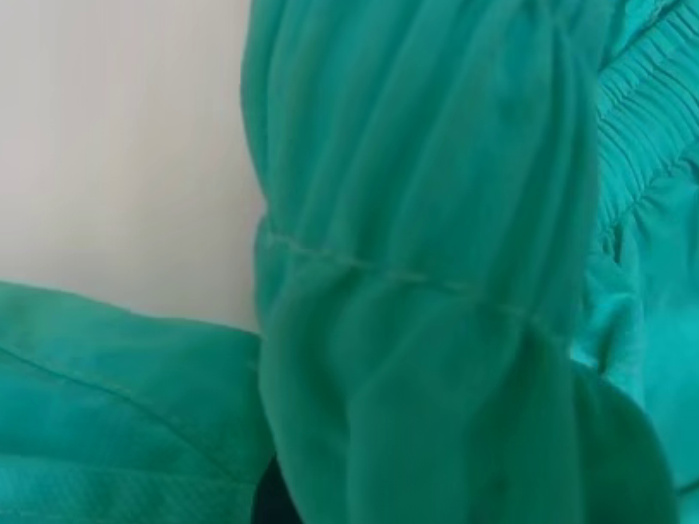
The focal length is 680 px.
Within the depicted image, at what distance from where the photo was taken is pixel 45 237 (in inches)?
7.29

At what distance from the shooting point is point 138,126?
0.198m

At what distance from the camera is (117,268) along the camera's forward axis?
17.8 centimetres

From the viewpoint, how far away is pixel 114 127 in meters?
0.199

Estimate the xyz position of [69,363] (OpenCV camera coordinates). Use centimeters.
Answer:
(-4.5, 1.6, 10.7)

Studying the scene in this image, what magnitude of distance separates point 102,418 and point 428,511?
60mm

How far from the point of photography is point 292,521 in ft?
0.216

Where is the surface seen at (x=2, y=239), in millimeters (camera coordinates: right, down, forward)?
(-97, -6, 188)

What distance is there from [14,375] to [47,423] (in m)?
0.010

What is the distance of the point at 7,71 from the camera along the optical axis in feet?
0.712

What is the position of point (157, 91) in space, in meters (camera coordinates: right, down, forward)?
(-0.058, -0.051, 0.203)

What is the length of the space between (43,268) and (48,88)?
6.4 cm

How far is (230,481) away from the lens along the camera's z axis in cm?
9.3

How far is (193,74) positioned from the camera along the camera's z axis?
0.205m

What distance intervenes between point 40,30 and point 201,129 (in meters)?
0.077

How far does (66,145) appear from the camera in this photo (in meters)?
0.199

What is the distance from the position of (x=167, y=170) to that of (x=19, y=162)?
4.8 cm
